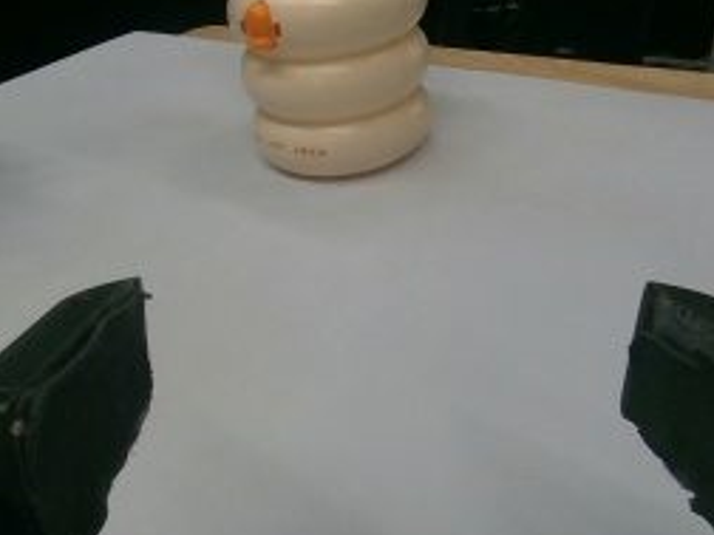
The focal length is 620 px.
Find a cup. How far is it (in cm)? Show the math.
Pixel: (335, 58)
Endpoints: (243, 85), (426, 44)
Size in pixels = √((426 - 243)² + (85 - 44)²) = 188 px
Real size ≈ 9.6 cm
Depth = focal length × real size / size in pixels = 620 × 9.6 / 188 = 31.7 cm
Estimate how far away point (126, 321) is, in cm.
8.2
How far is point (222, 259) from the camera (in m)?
0.290
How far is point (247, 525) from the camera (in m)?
0.179
